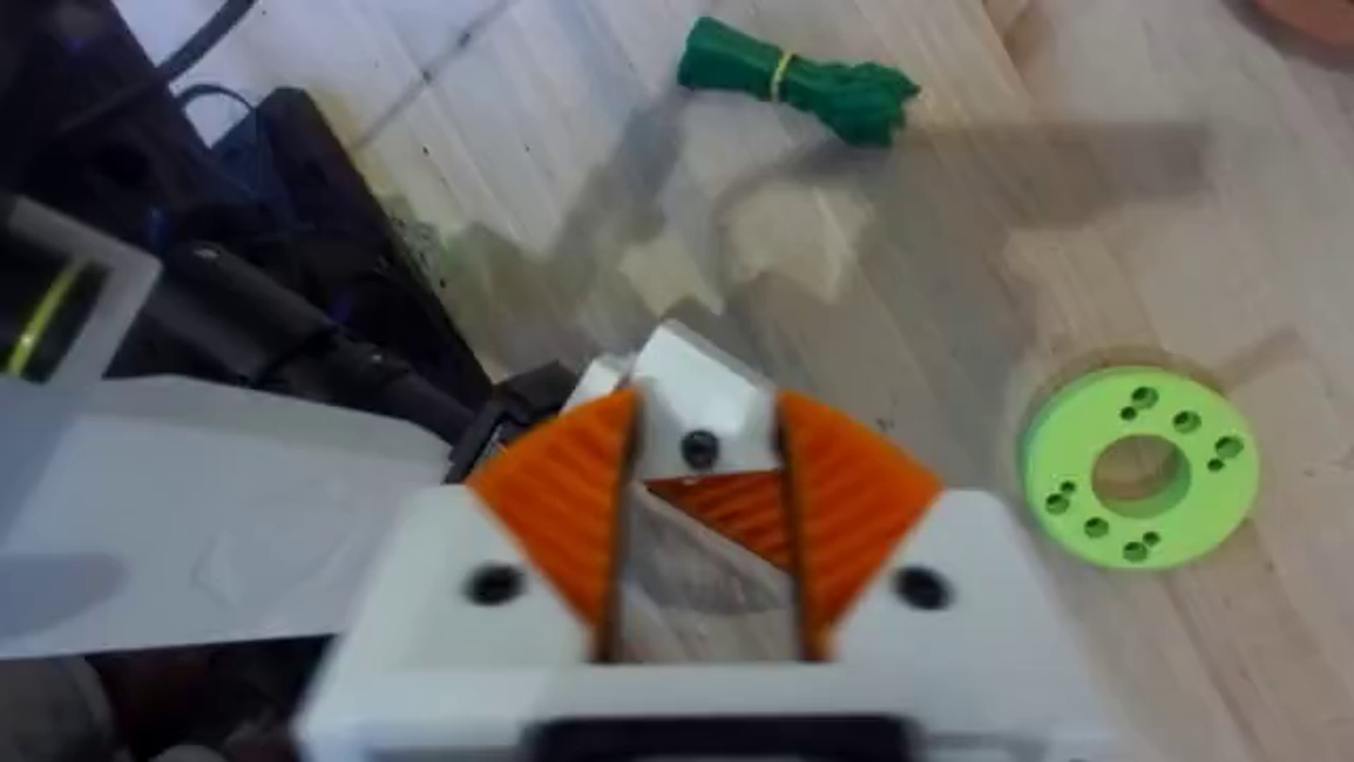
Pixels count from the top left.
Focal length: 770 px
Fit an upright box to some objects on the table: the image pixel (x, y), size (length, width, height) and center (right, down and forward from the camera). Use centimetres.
- green zip tie bundle: [862, 104]; [9.5, 3.1, 1.8]; [4.9, -12.4, 32.1] cm
- lime green ring: [1215, 487]; [9.2, 8.8, 2.1]; [19.8, 3.6, 33.5] cm

